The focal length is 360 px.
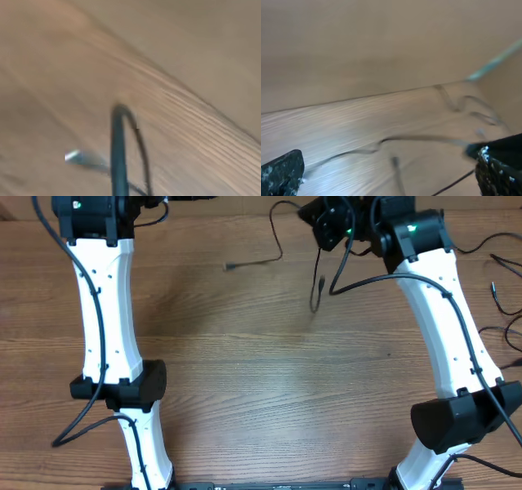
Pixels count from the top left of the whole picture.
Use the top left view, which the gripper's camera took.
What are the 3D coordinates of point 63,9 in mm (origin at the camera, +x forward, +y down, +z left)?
(635, -152, 116)

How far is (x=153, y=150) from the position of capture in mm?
481

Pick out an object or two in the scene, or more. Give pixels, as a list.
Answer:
- thin black cable (121, 166)

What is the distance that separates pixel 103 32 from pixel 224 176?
0.302m

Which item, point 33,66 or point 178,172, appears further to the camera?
point 33,66

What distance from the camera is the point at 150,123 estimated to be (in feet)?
1.659

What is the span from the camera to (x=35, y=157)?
0.474 meters

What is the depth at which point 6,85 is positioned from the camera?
0.540 m

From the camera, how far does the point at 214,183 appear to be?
0.456 meters

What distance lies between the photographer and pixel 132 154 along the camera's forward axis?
478 mm

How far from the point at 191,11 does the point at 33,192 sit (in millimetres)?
293

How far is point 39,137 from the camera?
490 millimetres

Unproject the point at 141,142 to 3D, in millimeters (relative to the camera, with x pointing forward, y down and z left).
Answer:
(488, 61, -15)

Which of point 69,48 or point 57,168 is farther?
point 69,48

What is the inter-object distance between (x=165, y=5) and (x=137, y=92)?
0.133 m

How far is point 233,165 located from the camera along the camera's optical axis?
0.471m

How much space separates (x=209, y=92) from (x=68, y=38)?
0.244 metres

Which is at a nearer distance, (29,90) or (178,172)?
(178,172)
